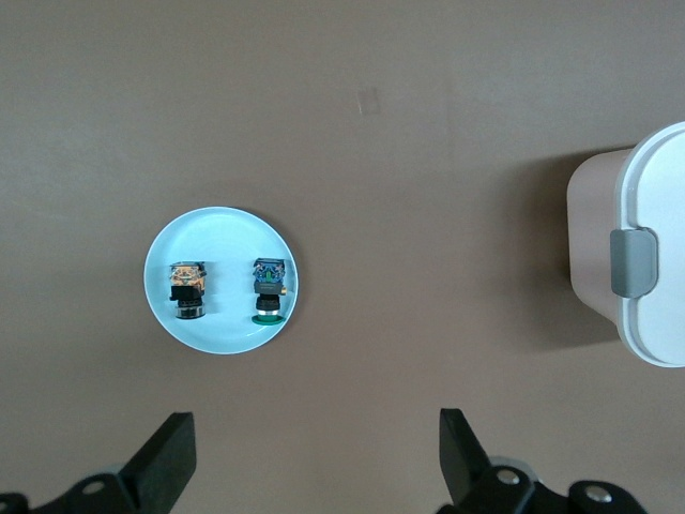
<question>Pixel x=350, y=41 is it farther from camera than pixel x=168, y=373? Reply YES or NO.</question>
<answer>NO.</answer>
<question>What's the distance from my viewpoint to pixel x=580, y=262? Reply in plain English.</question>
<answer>Along the camera's viewing axis, pixel x=580, y=262 is 48.7 cm out.</answer>
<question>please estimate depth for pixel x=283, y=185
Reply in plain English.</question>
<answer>Relative to the camera, pixel x=283, y=185 sits at a depth of 50.0 cm.</answer>
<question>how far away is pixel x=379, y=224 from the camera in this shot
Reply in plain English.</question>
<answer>From the viewpoint of this photo, pixel x=379, y=224 is 51.4 cm away.</answer>
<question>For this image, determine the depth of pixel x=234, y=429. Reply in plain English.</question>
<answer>From the viewpoint of this photo, pixel x=234, y=429 is 56.2 cm away.</answer>
